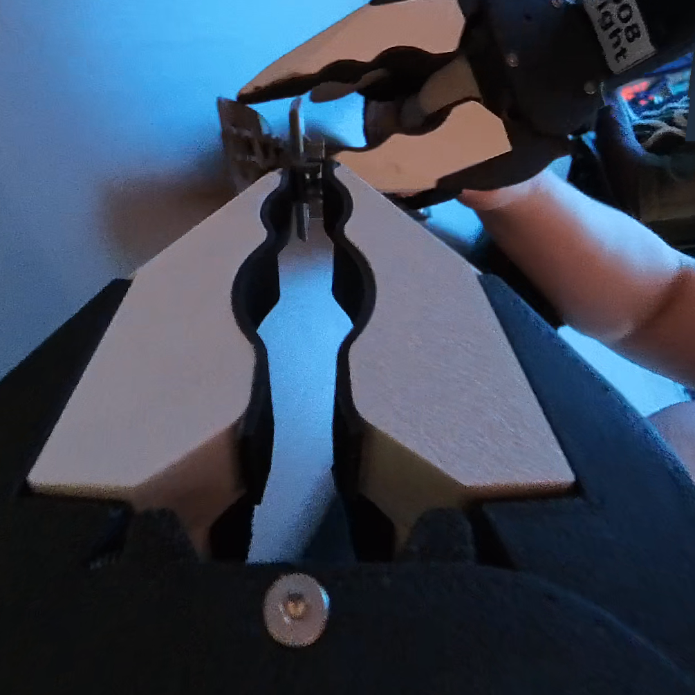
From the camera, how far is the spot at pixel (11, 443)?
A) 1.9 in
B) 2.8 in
B) 2.8 in
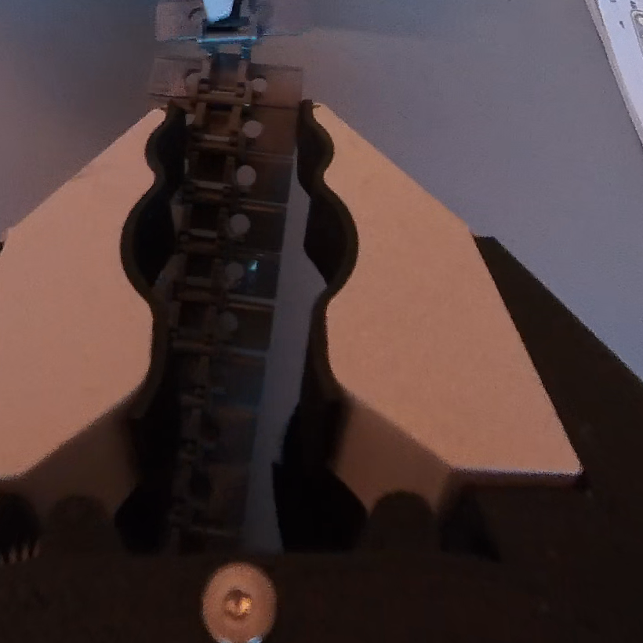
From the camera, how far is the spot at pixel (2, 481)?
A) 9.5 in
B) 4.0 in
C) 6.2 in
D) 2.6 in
D) 2.6 in
